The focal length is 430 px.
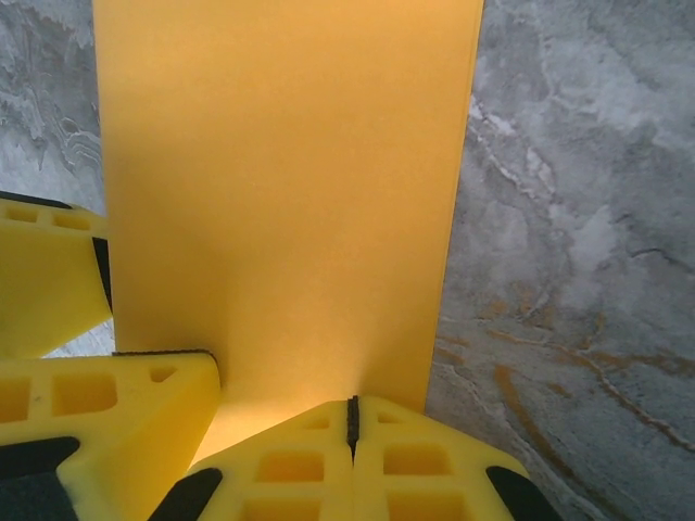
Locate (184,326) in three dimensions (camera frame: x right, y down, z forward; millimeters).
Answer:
(-41, 16, 105)

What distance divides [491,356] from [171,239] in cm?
7.5

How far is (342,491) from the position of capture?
0.189ft

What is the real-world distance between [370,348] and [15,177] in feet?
0.764

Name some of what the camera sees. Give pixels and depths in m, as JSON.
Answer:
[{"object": "paper", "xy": [282, 195], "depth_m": 0.092}]

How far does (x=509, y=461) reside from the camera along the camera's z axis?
6.4 cm

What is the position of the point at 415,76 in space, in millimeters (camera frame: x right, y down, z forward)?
(12, -33, 76)

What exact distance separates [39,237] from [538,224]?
0.126 metres

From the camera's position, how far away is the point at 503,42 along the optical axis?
6.9 centimetres

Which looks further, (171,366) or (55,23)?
(55,23)

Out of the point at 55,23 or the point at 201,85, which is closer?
the point at 201,85

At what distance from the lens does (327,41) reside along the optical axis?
0.081m

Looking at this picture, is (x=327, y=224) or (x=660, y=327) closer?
(x=660, y=327)

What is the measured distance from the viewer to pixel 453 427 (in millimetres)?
83

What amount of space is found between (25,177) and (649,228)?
260mm

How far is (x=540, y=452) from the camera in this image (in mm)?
73

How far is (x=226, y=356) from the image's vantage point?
104 millimetres

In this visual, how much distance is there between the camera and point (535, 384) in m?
0.073
